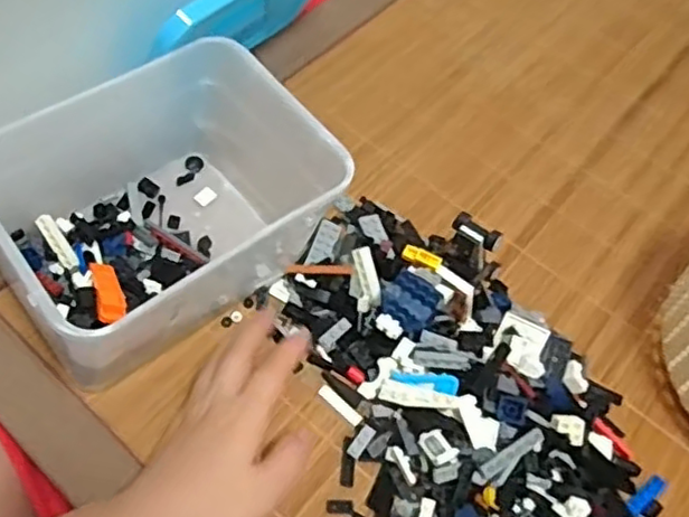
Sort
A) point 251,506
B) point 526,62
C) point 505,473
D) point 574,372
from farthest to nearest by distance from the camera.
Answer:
point 526,62 → point 574,372 → point 505,473 → point 251,506

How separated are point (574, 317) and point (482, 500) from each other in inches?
7.07

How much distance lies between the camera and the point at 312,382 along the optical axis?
49.8 cm

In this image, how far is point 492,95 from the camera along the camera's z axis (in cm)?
70.9

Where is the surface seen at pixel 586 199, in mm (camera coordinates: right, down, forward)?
(194, -52, 658)

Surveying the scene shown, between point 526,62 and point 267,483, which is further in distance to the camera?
point 526,62

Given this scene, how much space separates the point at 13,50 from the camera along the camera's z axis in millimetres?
421

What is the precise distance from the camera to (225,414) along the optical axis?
0.410 m

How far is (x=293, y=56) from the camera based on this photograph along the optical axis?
66.4cm

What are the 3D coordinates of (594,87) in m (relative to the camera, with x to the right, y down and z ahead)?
(0.228, -0.167, 0.745)

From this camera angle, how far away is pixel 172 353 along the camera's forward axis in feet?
1.585

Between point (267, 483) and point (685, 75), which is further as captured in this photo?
point (685, 75)

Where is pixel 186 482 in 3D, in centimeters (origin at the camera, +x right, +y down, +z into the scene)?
(-9.0, 12.4, 38.2)

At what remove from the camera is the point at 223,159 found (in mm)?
559

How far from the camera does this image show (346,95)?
66.2 centimetres

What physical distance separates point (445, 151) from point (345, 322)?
0.728 feet

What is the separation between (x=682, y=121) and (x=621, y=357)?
0.939 ft

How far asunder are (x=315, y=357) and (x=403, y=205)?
0.162 metres

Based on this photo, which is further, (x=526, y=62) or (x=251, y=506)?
(x=526, y=62)

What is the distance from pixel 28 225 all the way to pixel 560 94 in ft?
1.682

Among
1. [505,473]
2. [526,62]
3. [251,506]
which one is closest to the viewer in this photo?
[251,506]

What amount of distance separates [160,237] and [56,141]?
10.8 cm

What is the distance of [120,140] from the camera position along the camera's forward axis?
496 mm
